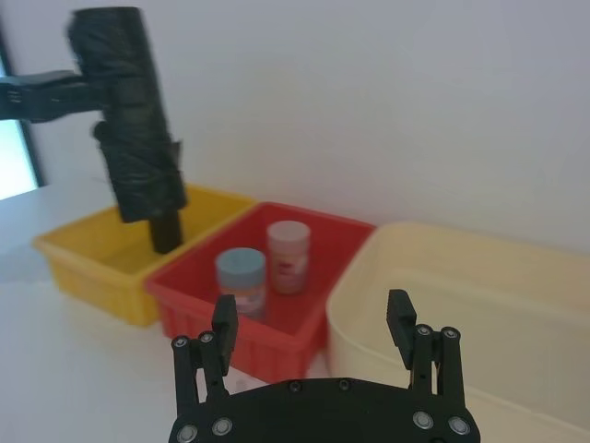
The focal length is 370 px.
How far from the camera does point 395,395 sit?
0.349 ft

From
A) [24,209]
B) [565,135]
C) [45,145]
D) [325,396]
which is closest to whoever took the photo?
[325,396]

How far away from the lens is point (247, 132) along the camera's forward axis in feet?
1.918

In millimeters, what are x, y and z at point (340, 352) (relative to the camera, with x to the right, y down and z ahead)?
(37, 108, 299)

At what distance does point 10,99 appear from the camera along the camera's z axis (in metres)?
0.244

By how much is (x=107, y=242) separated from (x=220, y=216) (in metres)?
0.166

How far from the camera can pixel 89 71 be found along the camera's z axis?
0.260 metres

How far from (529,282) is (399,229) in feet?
0.546

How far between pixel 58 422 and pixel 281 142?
16.90 inches

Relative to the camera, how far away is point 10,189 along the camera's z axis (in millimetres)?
890

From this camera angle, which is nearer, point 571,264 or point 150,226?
point 571,264

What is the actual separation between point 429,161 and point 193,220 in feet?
1.250

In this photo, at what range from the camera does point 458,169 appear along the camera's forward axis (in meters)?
0.467

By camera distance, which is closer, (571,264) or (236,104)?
(571,264)

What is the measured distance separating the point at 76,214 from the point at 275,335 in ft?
1.718

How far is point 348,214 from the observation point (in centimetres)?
56.1

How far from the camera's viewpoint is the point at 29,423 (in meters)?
0.299

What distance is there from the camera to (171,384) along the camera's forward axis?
1.100 feet

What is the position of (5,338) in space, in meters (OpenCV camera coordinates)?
(-0.305, 0.124, 0.380)

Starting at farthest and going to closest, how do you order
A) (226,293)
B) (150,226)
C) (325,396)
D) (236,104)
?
(236,104), (150,226), (226,293), (325,396)

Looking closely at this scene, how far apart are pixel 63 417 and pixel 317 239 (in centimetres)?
34.2

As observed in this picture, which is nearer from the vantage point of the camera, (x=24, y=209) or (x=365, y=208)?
(x=365, y=208)

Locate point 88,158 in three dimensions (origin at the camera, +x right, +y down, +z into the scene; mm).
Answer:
(-454, -138, 795)
